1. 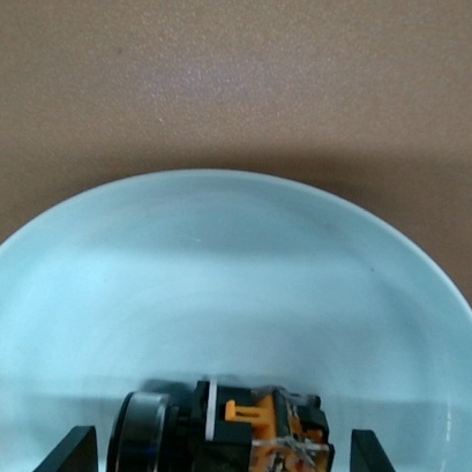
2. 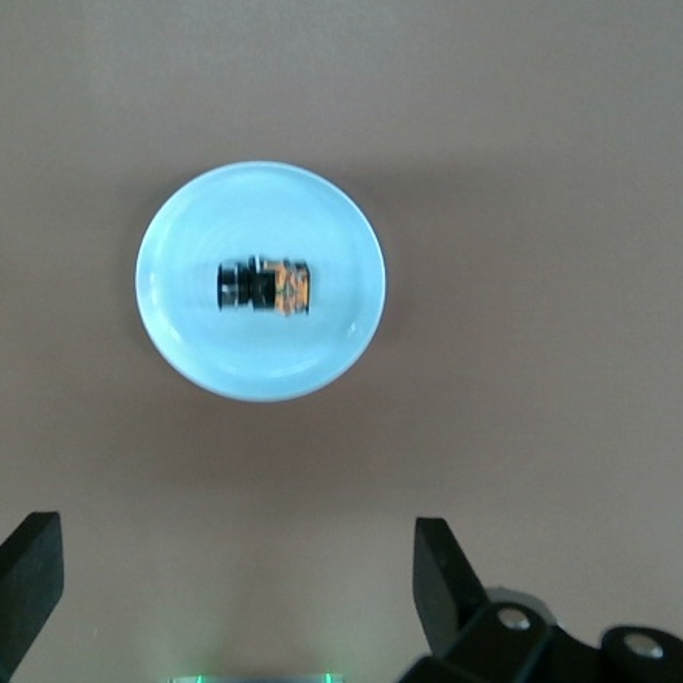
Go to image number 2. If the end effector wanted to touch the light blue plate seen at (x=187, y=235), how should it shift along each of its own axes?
Along the gripper's own axes, the light blue plate seen at (x=187, y=235) is offset from the fingertips by 2.3 inches to the left, 3.3 inches up and 11.7 inches forward.
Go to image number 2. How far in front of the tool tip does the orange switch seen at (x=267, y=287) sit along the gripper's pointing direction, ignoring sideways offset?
Moving straight along its axis, the tool tip reaches the level of the orange switch seen at (x=267, y=287) after 10.9 inches.
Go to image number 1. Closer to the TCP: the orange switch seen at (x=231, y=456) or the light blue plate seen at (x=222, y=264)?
Considering the orange switch seen at (x=231, y=456) and the light blue plate seen at (x=222, y=264), the one nearest the gripper tips turns out to be the orange switch.
